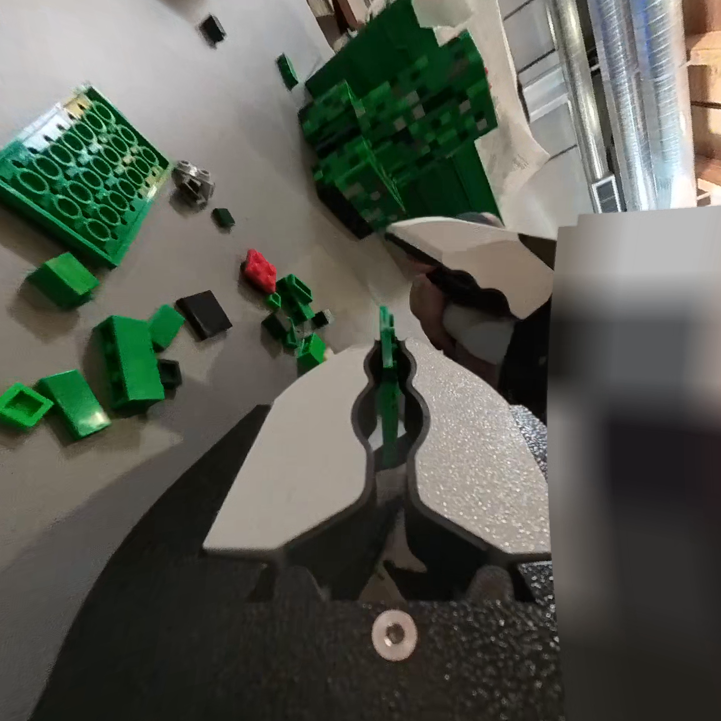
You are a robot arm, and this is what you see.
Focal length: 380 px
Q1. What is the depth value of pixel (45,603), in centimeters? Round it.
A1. The depth is 8 cm.

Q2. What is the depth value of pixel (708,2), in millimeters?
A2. Depth: 3273 mm.

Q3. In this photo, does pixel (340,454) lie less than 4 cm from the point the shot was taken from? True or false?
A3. false

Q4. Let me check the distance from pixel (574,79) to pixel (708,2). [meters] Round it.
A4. It comes to 1.52 m.

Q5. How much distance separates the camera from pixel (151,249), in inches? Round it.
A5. 5 in.

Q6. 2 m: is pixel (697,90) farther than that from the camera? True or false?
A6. true

